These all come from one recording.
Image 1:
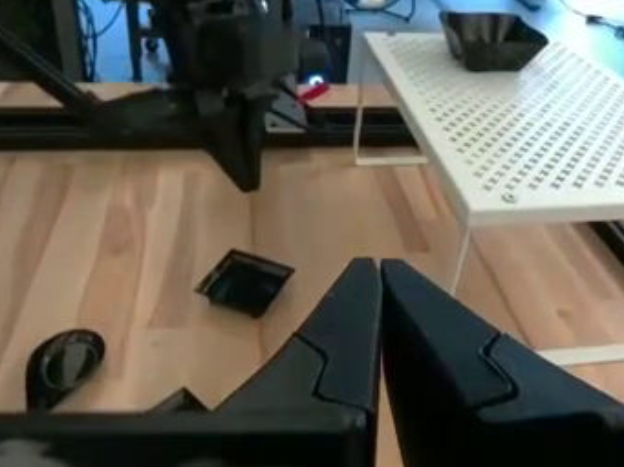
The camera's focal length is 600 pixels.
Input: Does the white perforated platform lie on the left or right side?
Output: right
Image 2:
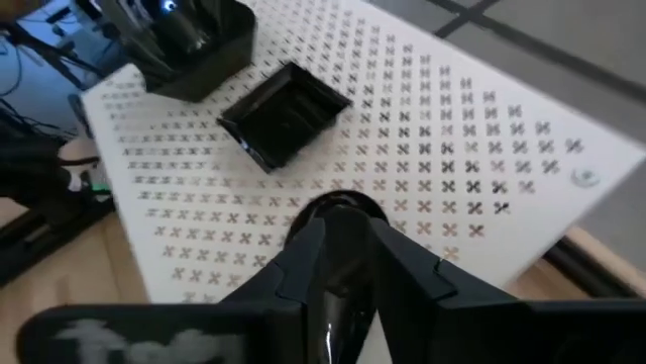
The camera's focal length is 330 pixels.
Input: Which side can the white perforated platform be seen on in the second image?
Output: right
